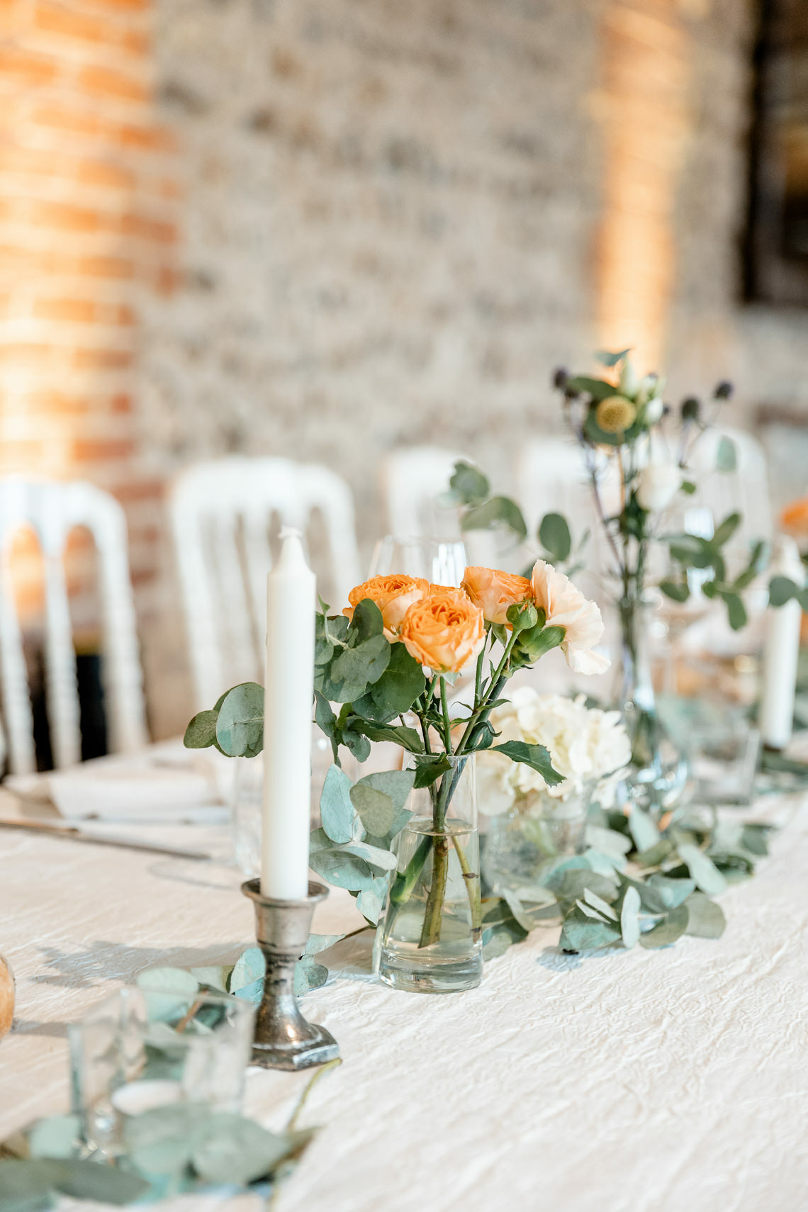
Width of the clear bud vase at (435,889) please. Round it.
roughly 5 centimetres

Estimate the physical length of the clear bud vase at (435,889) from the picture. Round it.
roughly 13 centimetres

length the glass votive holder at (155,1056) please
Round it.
roughly 9 centimetres

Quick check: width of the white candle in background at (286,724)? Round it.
roughly 2 centimetres

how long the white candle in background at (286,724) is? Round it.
roughly 17 centimetres

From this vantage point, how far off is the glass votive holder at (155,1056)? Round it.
roughly 81 centimetres

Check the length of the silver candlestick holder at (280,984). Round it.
roughly 9 centimetres

